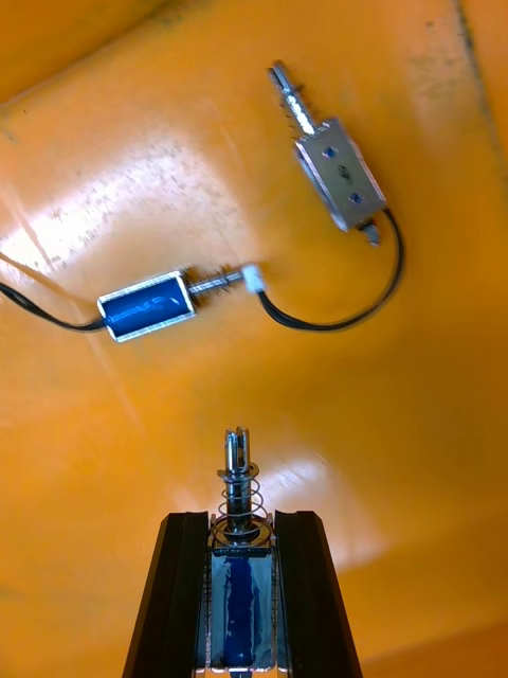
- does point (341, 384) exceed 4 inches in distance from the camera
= yep
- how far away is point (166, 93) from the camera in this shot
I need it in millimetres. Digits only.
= 130
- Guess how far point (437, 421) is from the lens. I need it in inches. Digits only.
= 6.2
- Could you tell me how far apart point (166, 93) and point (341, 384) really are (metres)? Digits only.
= 0.115
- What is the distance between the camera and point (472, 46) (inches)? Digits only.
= 4.9
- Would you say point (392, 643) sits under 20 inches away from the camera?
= yep
